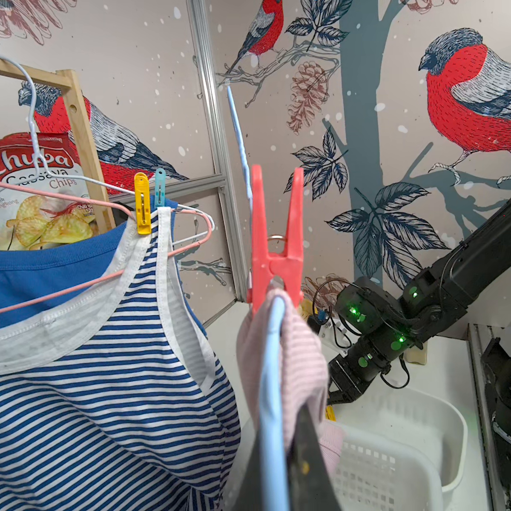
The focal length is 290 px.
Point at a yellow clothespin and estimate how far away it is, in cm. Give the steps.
Pixel: (142, 182)
Edges: (140, 172), (145, 234)
Size in the image = sqrt((145 - 140)^2 + (234 - 172)^2) = 62 px
Actual size: about 6.0 cm
Distance = focal length * actual size / size in the image = 290 * 6.0 / 62 = 28.1 cm
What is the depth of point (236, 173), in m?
0.955
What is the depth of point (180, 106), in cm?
82.6
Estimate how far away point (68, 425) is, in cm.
32.0
